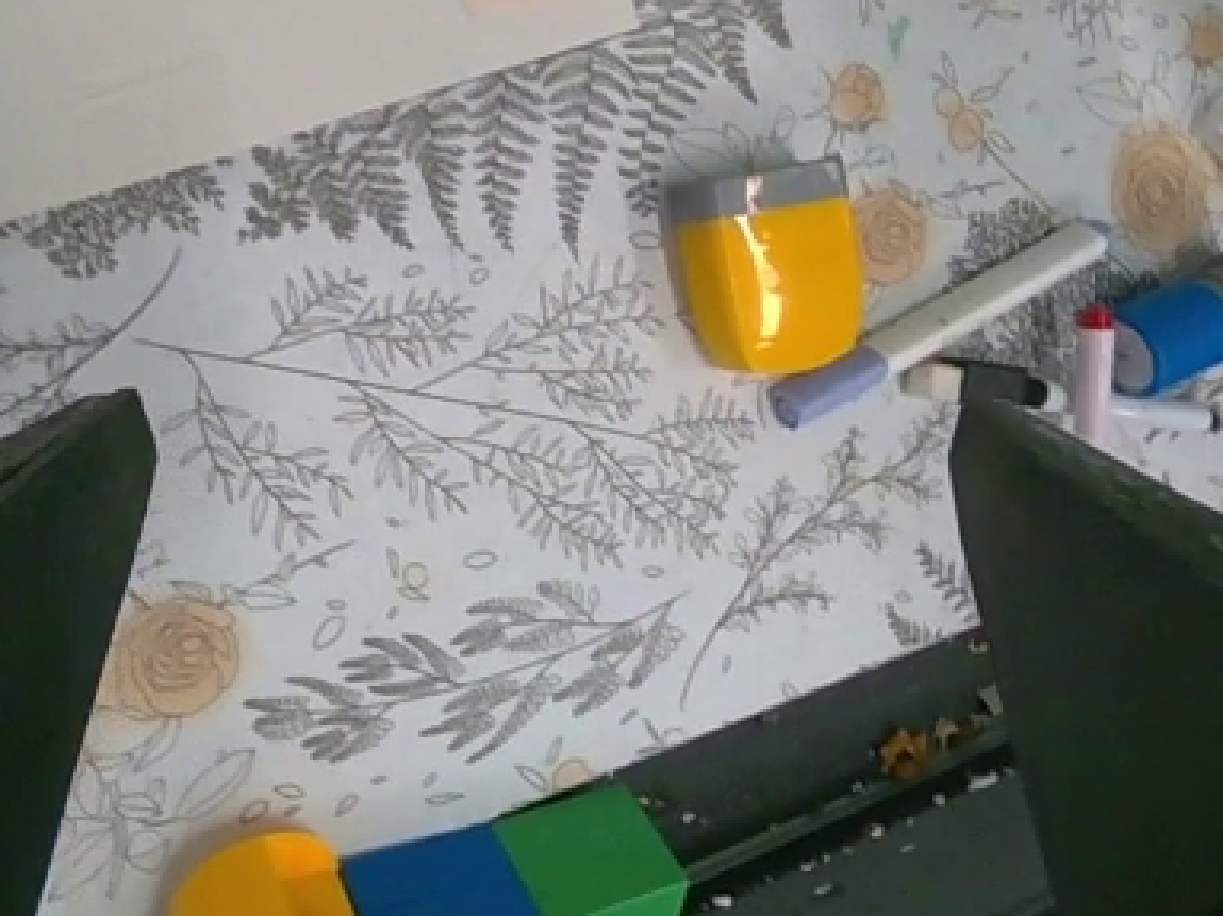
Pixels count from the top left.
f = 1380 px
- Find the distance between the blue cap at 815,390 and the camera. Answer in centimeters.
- ~36.2 centimeters
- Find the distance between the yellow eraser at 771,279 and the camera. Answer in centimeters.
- ~34.1 centimeters
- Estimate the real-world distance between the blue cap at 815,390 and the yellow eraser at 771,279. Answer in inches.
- ~1.5 inches
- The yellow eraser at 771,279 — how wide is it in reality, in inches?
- ~1.9 inches
